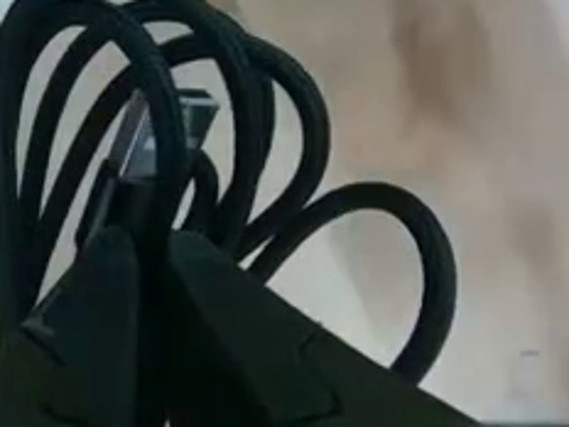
The surface at (342, 332) is at a depth of 19.1 cm.
Between the surface at (339, 126) and the surface at (219, 307), the lens is nearest to the surface at (219, 307).
Checking the surface at (11, 418) against the surface at (494, 263), the farther from the camera turns out to be the surface at (494, 263).
The surface at (479, 74) is at a depth of 17.7 cm.
In this image, the depth of the surface at (501, 35) is roughly 17.6 cm.
